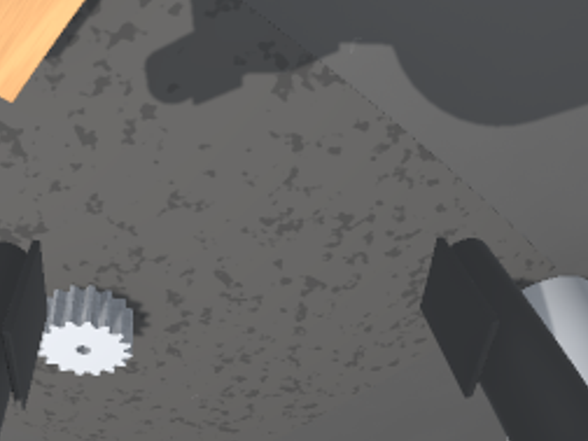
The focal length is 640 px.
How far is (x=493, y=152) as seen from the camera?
0.23 m

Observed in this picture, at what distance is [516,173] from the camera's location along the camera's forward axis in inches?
9.52

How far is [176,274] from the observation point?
252mm

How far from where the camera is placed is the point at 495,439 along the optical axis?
426 mm

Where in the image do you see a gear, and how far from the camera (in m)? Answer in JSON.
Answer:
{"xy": [87, 330], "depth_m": 0.241}

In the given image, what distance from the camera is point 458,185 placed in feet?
0.79

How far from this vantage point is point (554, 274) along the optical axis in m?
0.29

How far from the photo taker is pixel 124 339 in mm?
251
